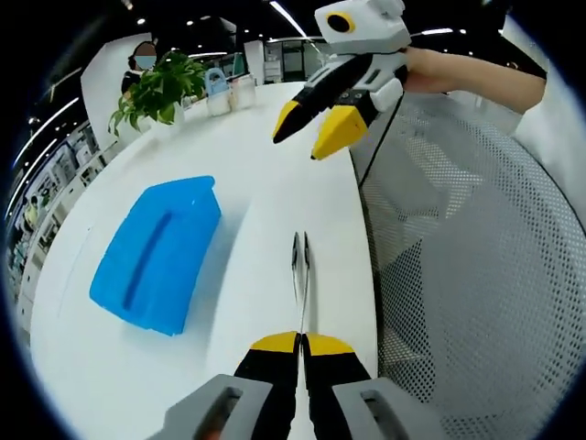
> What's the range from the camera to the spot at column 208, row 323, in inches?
The depth is 5.7in.
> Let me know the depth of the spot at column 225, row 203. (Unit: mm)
Its depth is about 240mm.
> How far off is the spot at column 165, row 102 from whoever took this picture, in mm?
The depth is 378mm.
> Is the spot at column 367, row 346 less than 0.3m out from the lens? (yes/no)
yes
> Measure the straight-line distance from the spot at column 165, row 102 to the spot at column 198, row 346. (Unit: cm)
Straight line: 67.7cm.
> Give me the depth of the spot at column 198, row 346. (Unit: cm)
Maybe 13.0cm.
